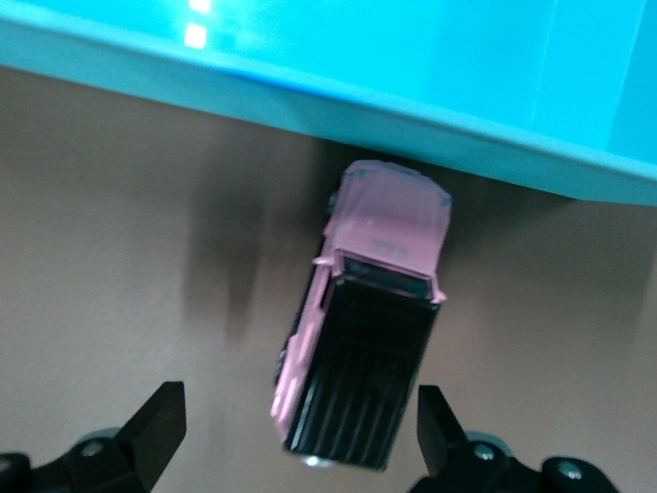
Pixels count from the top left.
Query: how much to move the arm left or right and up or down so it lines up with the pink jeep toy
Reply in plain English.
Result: To center the pink jeep toy on the tool axis, the gripper moves 2.1 cm to the right and 2.5 cm up.
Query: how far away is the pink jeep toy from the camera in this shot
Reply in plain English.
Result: The range from the camera to the pink jeep toy is 15.2 cm.
